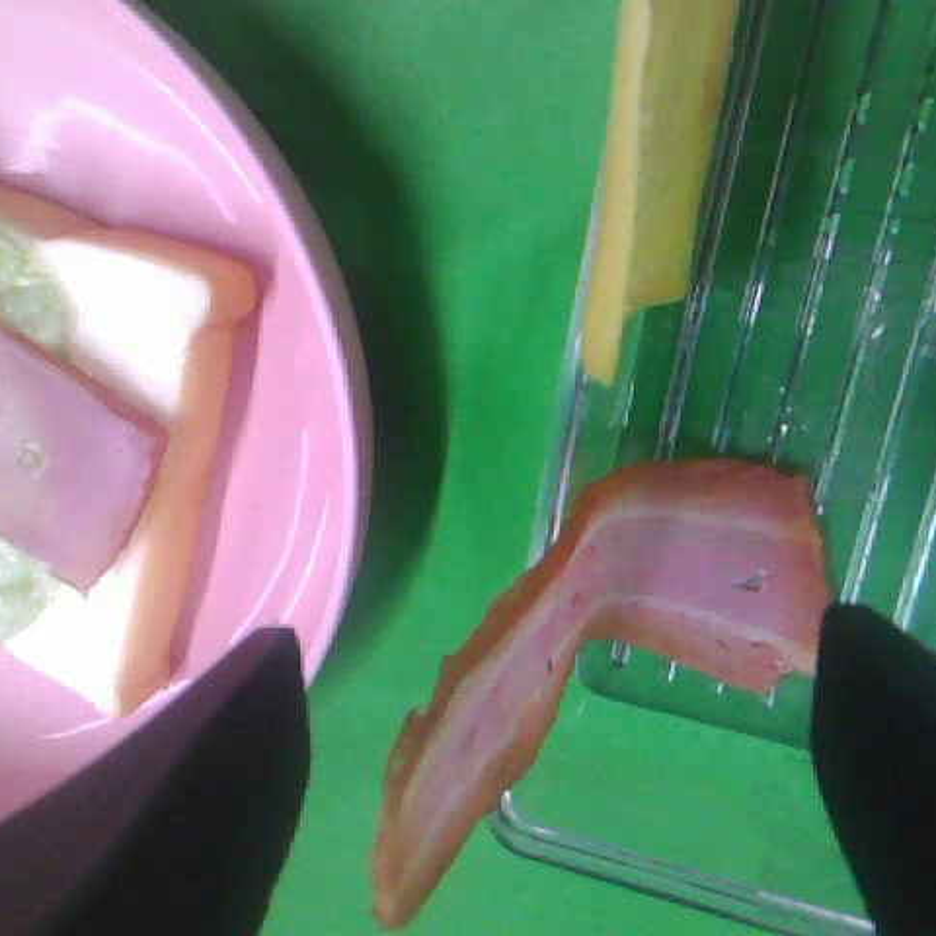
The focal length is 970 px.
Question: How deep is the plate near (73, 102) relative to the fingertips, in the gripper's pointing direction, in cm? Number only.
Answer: 12.5

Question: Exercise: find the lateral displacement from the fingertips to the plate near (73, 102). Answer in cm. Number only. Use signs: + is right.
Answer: -10.0

